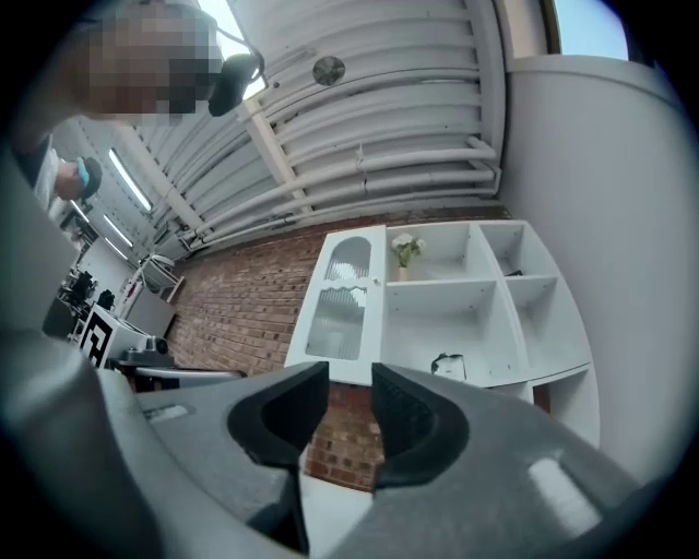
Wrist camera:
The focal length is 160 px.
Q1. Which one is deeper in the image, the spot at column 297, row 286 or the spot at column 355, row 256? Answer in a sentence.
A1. Depth comparison of the spot at column 355, row 256 and the spot at column 297, row 286: the farther is the spot at column 297, row 286.

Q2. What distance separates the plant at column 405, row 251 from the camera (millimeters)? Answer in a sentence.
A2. The plant at column 405, row 251 is at a depth of 691 millimetres.

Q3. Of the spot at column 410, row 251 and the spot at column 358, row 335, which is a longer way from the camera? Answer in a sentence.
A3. Between the spot at column 358, row 335 and the spot at column 410, row 251, the one that lies farther from the camera is the spot at column 410, row 251.

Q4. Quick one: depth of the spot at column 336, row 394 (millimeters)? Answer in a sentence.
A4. The spot at column 336, row 394 is at a depth of 672 millimetres.

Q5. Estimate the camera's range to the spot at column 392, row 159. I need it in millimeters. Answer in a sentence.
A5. As far as I can tell, the spot at column 392, row 159 is 1012 millimetres from the camera.

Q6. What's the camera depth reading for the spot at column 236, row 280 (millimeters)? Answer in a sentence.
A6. The spot at column 236, row 280 is at a depth of 1496 millimetres.

